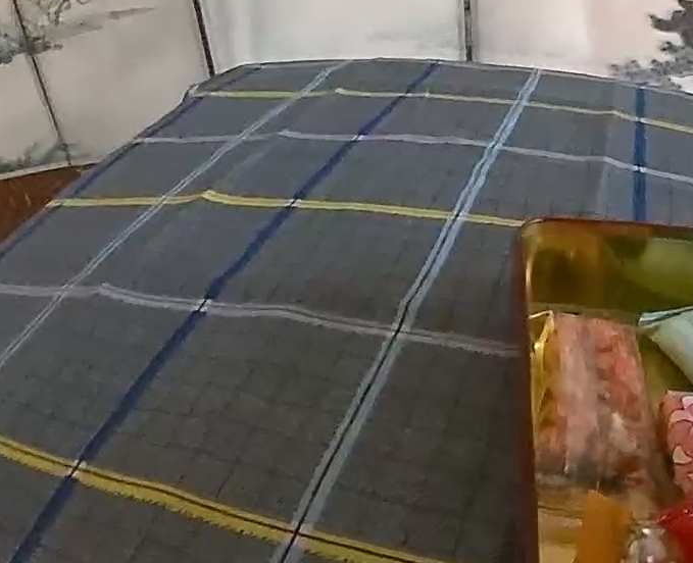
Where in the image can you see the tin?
(677,226)

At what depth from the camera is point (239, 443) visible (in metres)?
0.245

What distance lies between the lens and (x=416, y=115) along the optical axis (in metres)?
0.523

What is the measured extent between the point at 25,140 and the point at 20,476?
1.538 metres

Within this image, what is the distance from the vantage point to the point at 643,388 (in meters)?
0.219

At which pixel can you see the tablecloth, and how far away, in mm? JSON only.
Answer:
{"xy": [187, 358], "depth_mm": 293}

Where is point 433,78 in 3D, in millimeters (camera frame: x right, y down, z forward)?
(84, -212, 617)

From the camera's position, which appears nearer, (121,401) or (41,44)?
(121,401)

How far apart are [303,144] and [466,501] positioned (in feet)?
1.154

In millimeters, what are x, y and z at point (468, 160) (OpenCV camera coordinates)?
(85, -89, 439)

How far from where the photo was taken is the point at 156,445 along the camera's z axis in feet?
0.817

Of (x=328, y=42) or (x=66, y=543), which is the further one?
(x=328, y=42)

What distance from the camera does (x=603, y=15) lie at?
968 millimetres

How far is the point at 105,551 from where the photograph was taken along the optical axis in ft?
0.681

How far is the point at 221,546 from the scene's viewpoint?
0.671 feet

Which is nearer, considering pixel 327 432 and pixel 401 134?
pixel 327 432

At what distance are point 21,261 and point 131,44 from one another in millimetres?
1039

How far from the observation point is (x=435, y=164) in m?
0.436

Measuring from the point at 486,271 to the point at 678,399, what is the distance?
13.6 cm
